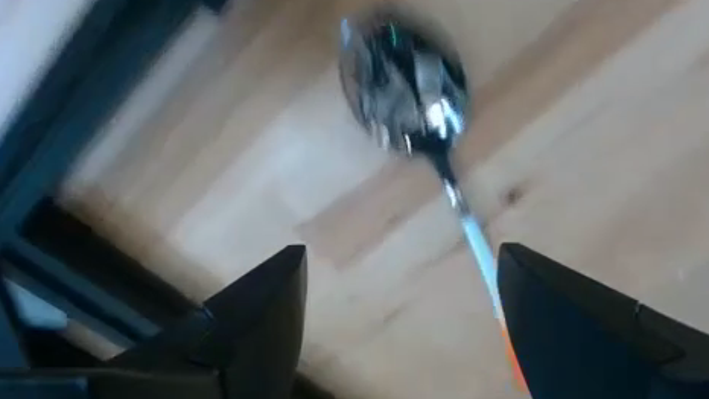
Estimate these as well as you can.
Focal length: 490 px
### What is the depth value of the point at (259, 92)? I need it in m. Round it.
0.14 m.

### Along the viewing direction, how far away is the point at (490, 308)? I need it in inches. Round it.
7 in.

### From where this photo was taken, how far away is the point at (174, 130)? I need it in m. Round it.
0.15 m.

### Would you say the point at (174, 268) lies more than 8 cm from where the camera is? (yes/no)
Yes.

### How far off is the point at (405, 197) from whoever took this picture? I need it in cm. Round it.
16 cm.

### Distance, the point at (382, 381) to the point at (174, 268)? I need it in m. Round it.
0.09 m.

